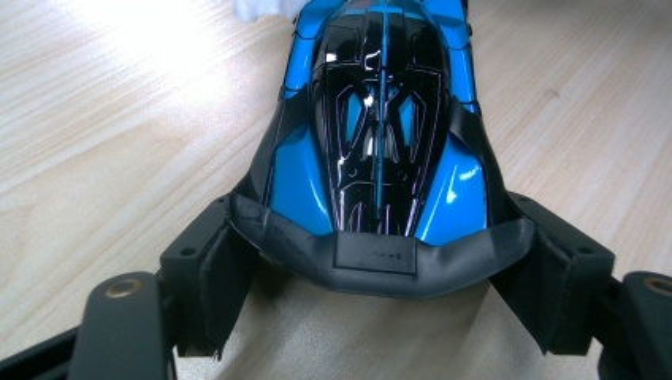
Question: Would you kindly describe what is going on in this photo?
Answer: A blue and black toy car sits on a light wooden surface, seen from above. The black jaws of a gripper are positioned on either side of its near end. Part of something whitish is just visible at the top edge.

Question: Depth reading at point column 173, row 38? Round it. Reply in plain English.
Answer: 0.16 m, roughly.

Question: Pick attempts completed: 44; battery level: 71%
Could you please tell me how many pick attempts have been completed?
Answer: 44 pick attempts have been completed.

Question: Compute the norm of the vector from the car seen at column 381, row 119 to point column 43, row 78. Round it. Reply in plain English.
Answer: That's roughly 0.15 m.

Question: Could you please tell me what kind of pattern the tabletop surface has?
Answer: Light wood grain

